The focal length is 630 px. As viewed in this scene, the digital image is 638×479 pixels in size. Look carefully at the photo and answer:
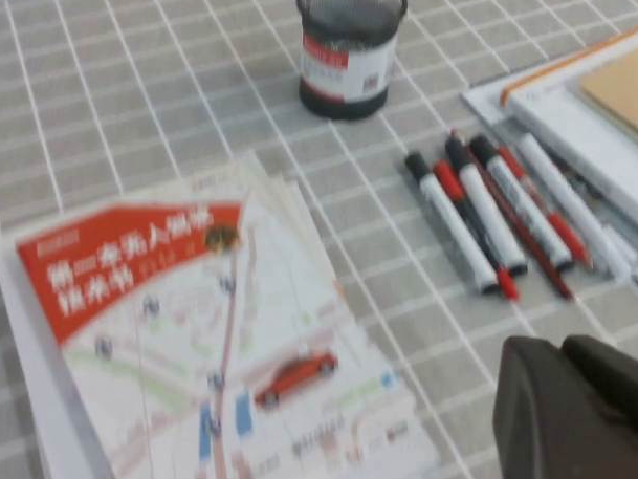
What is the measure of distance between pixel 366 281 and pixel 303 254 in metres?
0.059

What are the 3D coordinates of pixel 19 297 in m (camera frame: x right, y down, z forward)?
(-0.207, 0.040, 0.438)

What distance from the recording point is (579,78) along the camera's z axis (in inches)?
22.84

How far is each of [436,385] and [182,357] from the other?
0.169 meters

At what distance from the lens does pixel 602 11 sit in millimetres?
672

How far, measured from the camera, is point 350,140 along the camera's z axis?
558 mm

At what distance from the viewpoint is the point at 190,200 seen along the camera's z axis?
467 mm

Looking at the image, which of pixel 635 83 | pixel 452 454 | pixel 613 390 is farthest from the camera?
pixel 635 83

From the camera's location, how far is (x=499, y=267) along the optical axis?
472mm

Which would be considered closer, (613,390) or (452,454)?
(613,390)

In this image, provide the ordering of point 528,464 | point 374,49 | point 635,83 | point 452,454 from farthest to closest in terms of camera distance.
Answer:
point 635,83 > point 374,49 > point 452,454 > point 528,464

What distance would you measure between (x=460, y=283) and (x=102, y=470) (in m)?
0.275

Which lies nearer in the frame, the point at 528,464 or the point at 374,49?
the point at 528,464

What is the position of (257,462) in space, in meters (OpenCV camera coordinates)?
(-0.035, 0.128, 0.361)

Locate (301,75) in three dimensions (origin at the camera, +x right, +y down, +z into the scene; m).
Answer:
(-0.016, -0.145, 0.566)

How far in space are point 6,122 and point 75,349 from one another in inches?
10.37

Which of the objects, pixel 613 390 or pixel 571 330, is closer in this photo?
pixel 613 390

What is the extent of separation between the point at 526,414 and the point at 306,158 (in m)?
0.469

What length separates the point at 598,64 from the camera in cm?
59.1

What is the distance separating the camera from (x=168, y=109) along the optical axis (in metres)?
0.574

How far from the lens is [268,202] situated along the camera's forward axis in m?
0.470

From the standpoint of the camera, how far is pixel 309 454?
36.5 centimetres

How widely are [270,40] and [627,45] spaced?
338 mm
